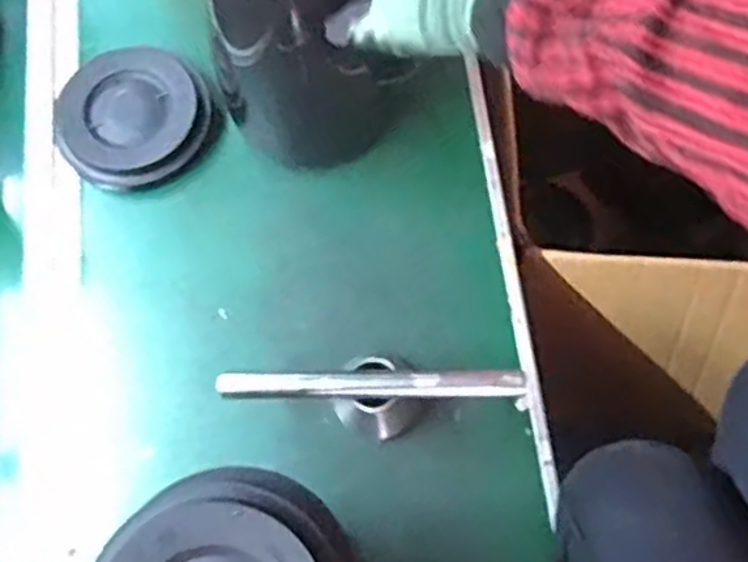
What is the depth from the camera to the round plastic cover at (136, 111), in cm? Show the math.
Edges: (52, 120), (220, 120)
True size across the view ≈ 13.5 cm
Size in pixels = 220 − 52 = 168 px
Focal length ≈ 840 px
Distance from the camera = focal length × true size ÷ size in pixels = 840 × 13.5 ÷ 168 = 67.5 cm
